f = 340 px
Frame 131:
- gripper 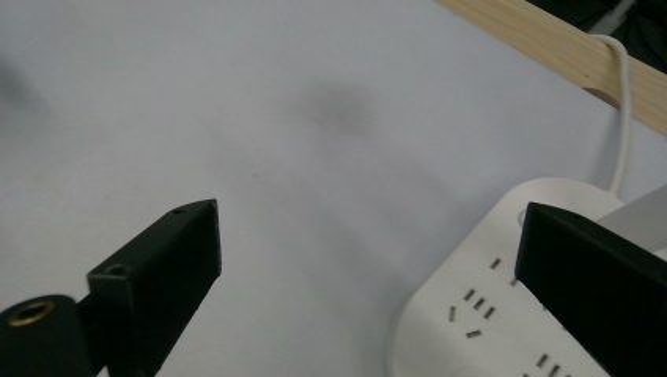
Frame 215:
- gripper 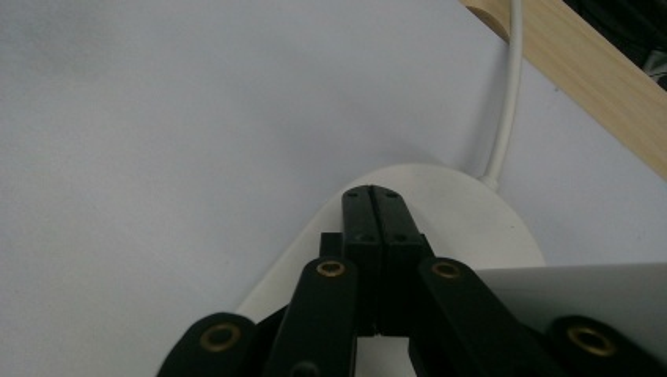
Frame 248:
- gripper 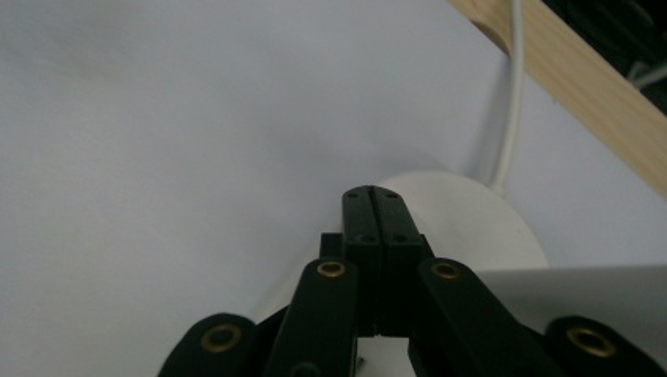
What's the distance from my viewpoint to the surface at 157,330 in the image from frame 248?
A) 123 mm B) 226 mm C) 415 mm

A)

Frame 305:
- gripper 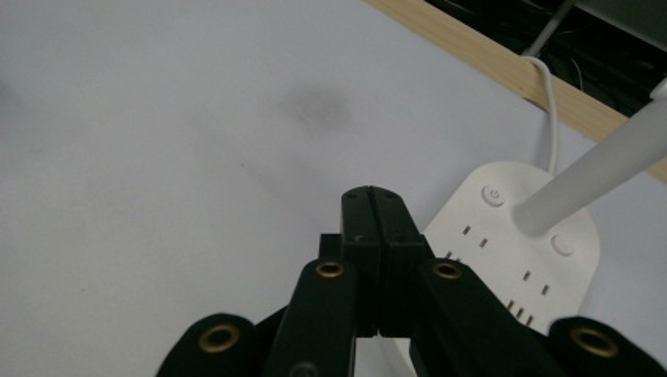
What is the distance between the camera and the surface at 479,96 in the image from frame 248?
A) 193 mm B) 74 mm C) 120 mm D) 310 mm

A)

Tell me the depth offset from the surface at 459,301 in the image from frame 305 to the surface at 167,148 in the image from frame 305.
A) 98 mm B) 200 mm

B)

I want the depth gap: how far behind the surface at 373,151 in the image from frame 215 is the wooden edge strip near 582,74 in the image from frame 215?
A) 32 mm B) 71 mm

B)

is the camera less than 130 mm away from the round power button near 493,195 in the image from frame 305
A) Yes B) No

B)

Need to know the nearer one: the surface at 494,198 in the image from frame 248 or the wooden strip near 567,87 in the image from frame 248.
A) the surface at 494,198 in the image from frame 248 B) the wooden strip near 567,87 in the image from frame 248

A)

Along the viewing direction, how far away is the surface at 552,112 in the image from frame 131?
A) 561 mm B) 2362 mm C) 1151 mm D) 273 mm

D)

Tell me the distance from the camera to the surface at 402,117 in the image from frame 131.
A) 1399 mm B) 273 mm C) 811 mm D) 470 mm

B)

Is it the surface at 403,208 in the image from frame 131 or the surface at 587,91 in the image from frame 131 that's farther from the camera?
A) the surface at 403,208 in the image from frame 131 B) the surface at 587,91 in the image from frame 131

B)

